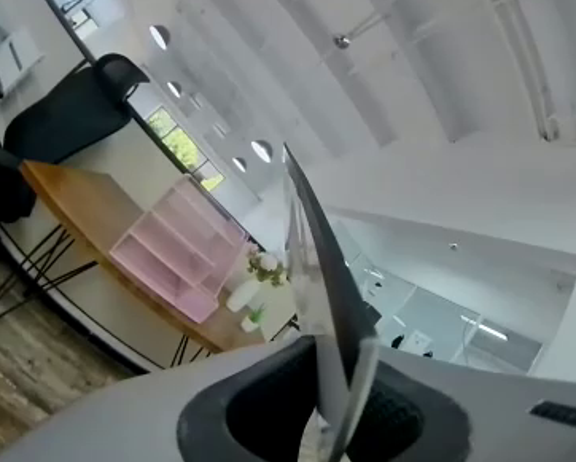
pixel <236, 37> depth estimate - 396.2 cm
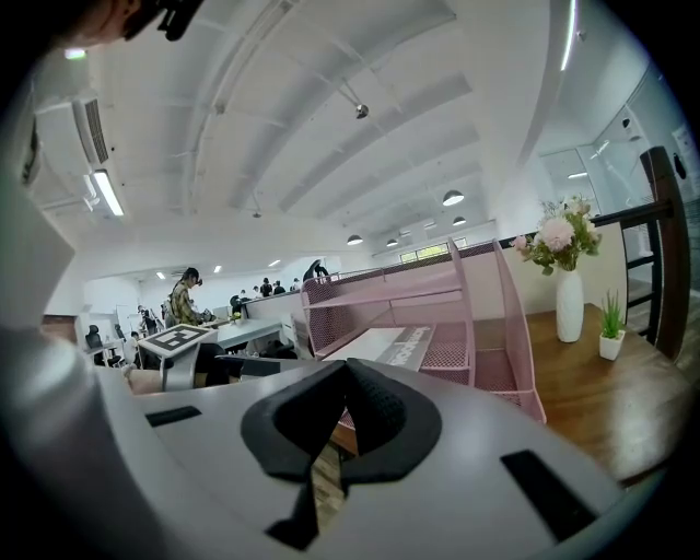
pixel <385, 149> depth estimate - 306.3 cm
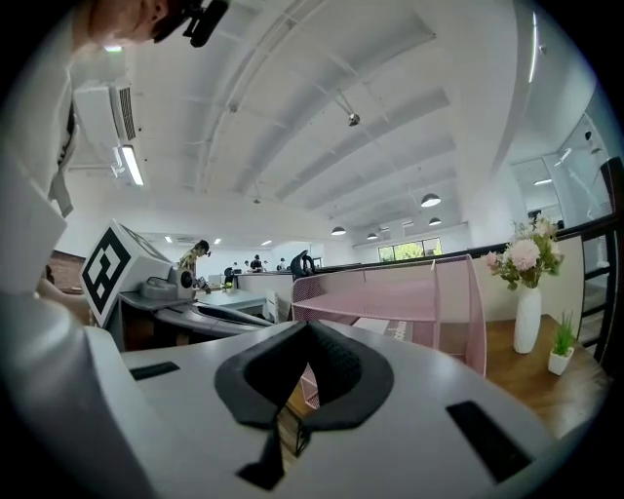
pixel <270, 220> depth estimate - 504.8 cm
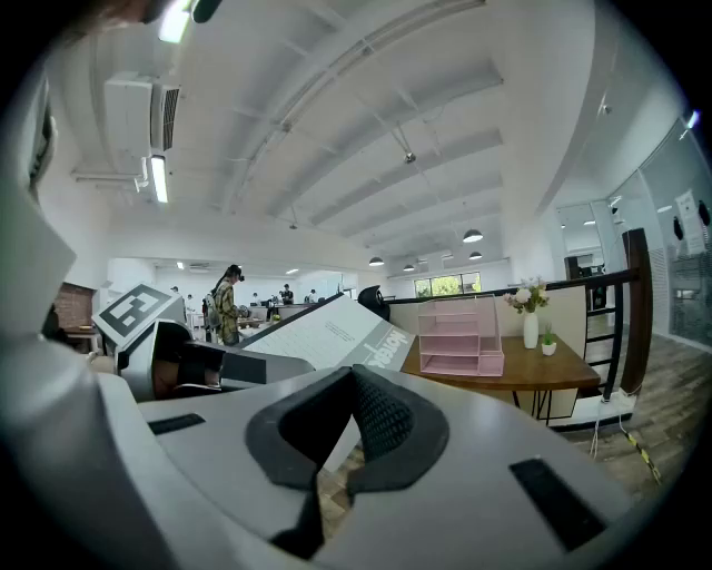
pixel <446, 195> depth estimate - 383.7 cm
